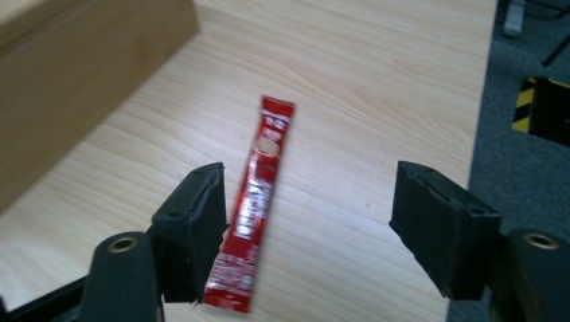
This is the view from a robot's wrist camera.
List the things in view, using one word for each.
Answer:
Sachet, table, gripper, floor
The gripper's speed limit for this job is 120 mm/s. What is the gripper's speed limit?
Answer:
120 mm/s
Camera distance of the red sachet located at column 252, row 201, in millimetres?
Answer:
181
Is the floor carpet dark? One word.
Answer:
Yes
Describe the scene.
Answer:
A slim red packet with pale printing lies on a light wood-grain surface, between two black gripper fingers. A wooden edge or panel rises at the upper left, and dark carpet shows on the right with a black and yellow object on it.
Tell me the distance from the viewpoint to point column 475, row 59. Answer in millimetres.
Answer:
274
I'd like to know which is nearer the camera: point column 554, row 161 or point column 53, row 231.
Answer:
point column 53, row 231
